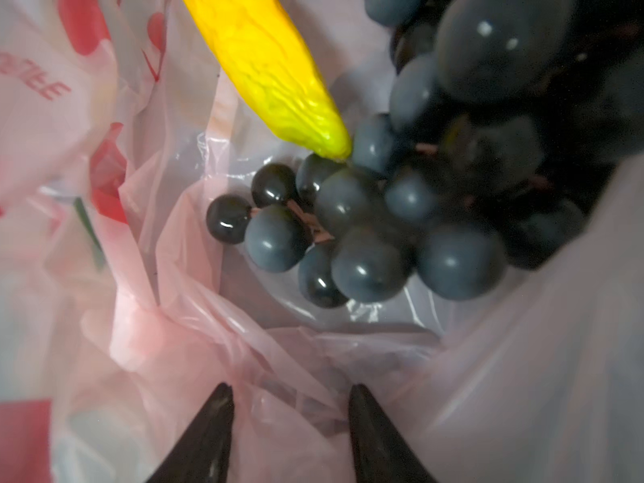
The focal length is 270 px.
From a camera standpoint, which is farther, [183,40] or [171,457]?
[183,40]

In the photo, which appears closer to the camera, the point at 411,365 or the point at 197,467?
the point at 197,467

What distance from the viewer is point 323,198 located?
8.8 centimetres

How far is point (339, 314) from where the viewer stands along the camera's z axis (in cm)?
10.4

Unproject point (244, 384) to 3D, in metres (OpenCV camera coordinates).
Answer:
(-0.029, 0.050, 0.098)

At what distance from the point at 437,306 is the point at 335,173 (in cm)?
5.7

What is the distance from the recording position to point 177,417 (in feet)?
0.316

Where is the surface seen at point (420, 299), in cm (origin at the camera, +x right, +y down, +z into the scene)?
(3.4, 1.9, 10.1)

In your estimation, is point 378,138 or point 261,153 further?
point 261,153

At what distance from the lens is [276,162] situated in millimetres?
112

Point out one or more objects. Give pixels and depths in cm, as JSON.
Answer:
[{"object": "yellow banana", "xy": [274, 75], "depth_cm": 8.8}]

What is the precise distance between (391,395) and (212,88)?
5.48 inches

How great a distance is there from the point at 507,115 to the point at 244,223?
83 millimetres

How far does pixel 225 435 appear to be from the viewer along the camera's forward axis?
80 millimetres

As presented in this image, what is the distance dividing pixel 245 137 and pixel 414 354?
10.4cm

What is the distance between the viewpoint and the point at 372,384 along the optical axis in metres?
0.101

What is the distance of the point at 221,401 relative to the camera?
8.0cm

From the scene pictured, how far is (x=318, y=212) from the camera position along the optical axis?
0.300 ft
